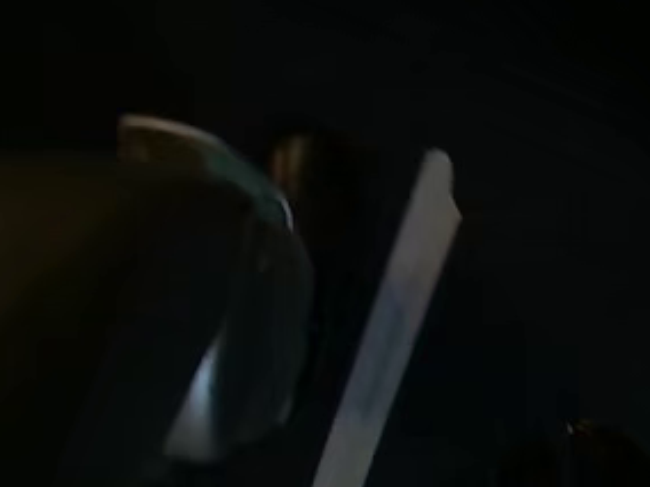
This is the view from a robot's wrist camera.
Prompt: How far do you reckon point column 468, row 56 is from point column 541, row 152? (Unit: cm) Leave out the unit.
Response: 7.6

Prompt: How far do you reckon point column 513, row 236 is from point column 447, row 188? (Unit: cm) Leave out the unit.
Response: 5.3

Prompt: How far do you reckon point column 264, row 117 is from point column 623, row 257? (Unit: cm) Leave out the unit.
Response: 24.7

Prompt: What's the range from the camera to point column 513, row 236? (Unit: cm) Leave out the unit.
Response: 59.4

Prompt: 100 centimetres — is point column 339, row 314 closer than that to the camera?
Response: Yes

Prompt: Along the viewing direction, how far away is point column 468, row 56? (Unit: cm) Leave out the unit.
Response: 58.3

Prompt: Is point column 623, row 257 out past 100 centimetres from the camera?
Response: No

